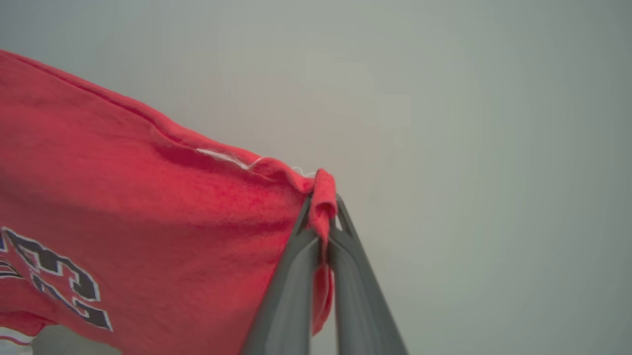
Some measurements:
1. What's the distance from my viewpoint to the surface at (x=408, y=81)? Use cm. Roughly is fine.
About 29 cm
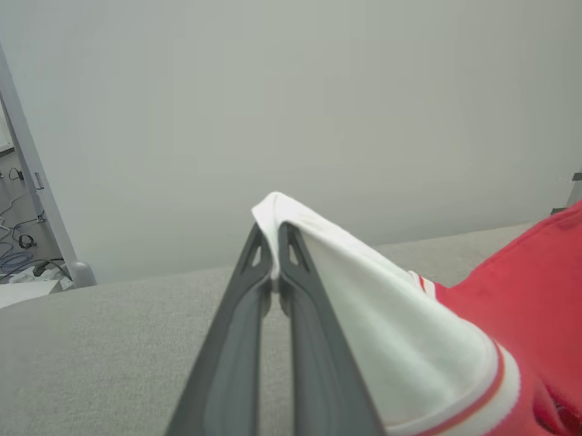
2. What's the distance from my viewpoint to the surface at (x=350, y=114)? Use cm. Roughly is fine.
About 58 cm
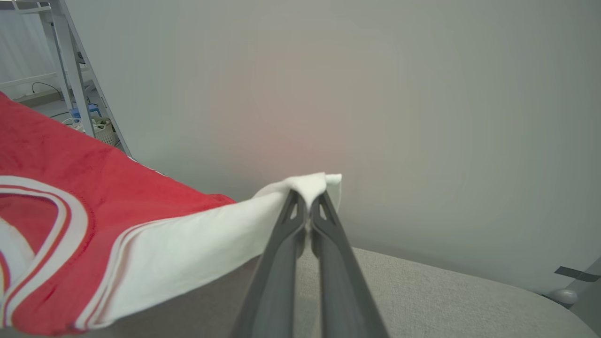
3. What's the distance from my viewpoint to the surface at (x=376, y=265)? Use cm. Roughly is fine.
About 33 cm
